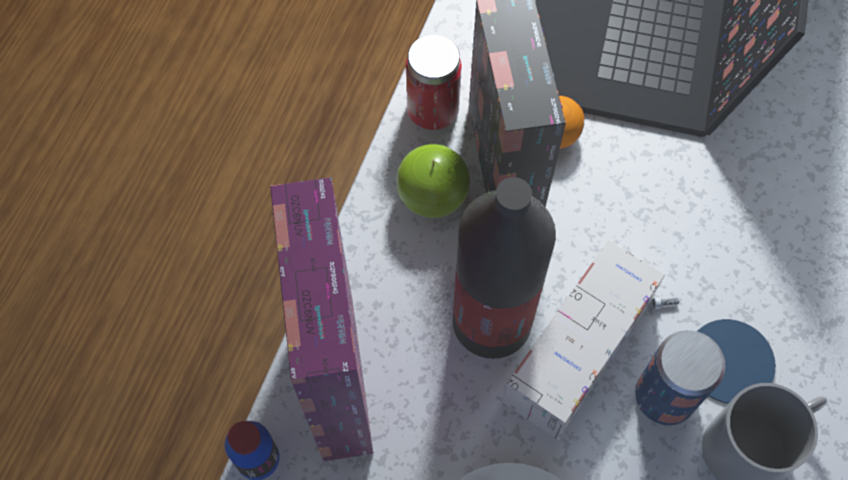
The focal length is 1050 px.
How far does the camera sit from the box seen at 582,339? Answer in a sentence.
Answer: The box seen at 582,339 sits 3.5 ft from the camera.
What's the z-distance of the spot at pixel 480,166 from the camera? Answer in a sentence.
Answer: The distance from the camera to the spot at pixel 480,166 is 4.1 ft.
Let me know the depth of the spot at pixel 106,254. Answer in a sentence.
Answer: In this image, the depth of the spot at pixel 106,254 is roughly 6.5 ft.
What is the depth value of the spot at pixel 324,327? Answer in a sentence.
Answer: In camera coordinates, the spot at pixel 324,327 has a depth of 2.8 ft.
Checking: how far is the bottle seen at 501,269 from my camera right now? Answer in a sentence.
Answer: Relative to the camera, the bottle seen at 501,269 sits at a depth of 3.0 ft.
